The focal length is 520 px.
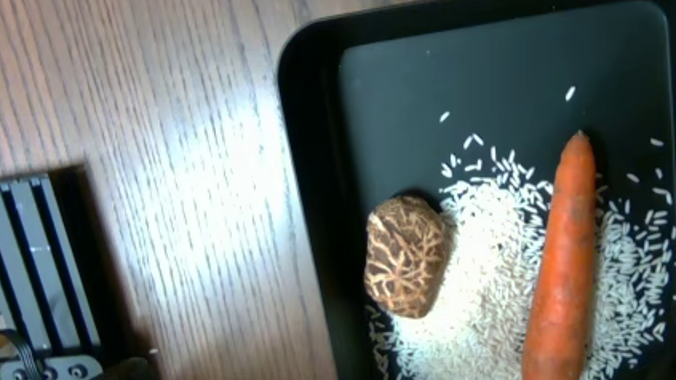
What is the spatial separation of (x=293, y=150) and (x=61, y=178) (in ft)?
0.497

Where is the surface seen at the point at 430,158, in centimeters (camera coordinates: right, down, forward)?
(4.8, -1.6, 26.1)

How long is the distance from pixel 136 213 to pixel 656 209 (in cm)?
28.3

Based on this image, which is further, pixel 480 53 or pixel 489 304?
pixel 489 304

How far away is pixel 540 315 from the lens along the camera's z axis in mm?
243

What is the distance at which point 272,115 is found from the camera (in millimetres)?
282

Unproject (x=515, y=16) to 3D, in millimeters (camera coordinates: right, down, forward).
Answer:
(83, -81, 234)

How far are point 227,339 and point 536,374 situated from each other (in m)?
0.180

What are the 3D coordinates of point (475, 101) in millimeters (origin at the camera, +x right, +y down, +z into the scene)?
(68, -43, 249)

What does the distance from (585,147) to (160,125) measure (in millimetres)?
223

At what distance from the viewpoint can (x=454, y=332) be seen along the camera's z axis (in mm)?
276

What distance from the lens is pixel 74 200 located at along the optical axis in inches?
12.50

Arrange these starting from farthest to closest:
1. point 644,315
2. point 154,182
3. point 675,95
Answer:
1. point 154,182
2. point 644,315
3. point 675,95

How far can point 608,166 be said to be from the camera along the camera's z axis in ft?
0.782

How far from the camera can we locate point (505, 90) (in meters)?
0.244

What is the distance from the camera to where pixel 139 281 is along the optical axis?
1.075 ft

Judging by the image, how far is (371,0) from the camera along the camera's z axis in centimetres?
25.5

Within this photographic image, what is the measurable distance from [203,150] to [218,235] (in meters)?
0.049

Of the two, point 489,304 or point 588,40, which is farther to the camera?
point 489,304

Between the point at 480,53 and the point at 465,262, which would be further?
the point at 465,262

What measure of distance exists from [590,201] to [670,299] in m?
0.074

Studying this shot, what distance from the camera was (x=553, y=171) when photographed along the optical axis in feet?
0.804

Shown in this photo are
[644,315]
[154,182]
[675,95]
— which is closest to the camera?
[675,95]
